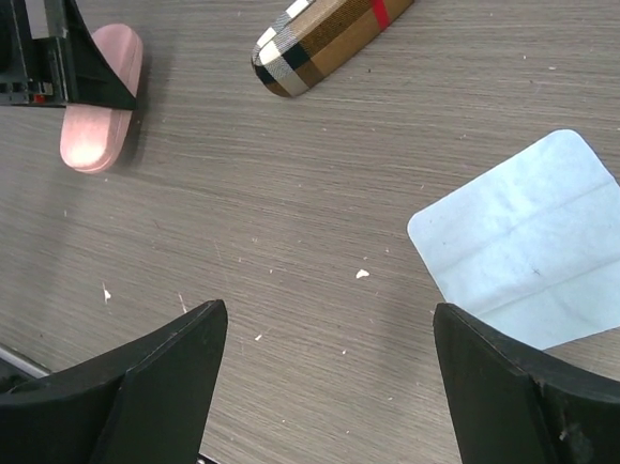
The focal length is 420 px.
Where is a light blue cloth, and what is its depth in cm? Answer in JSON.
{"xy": [541, 248], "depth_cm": 28.7}
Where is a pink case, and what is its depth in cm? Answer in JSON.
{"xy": [94, 130], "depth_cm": 40.2}
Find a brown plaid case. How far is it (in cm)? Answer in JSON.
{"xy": [317, 34], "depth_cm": 32.0}
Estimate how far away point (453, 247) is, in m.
0.31
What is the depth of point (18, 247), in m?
0.50
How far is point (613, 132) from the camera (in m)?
0.28
